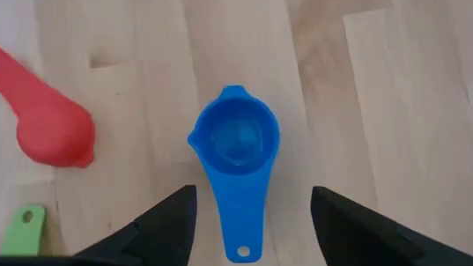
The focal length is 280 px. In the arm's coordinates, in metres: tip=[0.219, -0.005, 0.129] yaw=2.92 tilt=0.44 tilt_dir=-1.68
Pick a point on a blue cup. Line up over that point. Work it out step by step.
Blue cup: at (236, 140)
Spot straight below the gripper: (248, 182)
Gap right in the picture ≈ -0.009 m
Gap up in the picture ≈ 0.030 m
Picture right, in the arm's axes = (cos(yaw), sin(yaw)) = (cos(2.92), sin(2.92)) = (-0.976, 0.220)
Picture up, in the arm's axes = (-sin(yaw), cos(yaw)) = (-0.220, -0.976)
Move = gap right · picture right + gap up · picture up = -0.009 · (-0.976, 0.220) + 0.030 · (-0.220, -0.976) = (0.002, -0.031) m
New position = tip + move = (0.219, -0.005) + (0.002, -0.031) = (0.221, -0.036) m
Distance to move = √(0.002² + (-0.031)²) = 0.031 m
Lined up before moving (within 0.02 m)? 0.031 ≥ 0.02, so no
